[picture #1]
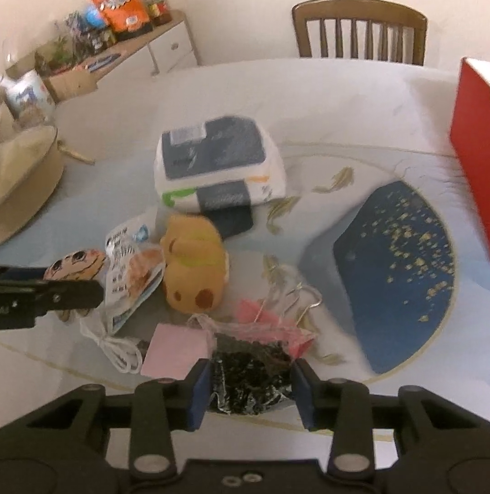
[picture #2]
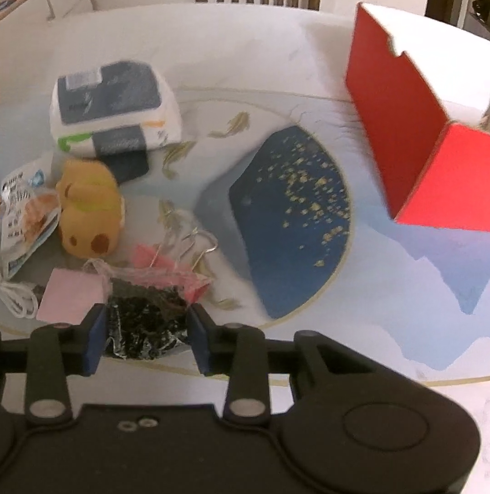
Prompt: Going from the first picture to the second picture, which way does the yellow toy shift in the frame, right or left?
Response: left

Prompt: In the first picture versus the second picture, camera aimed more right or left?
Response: left

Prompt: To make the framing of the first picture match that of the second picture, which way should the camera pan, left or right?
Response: right

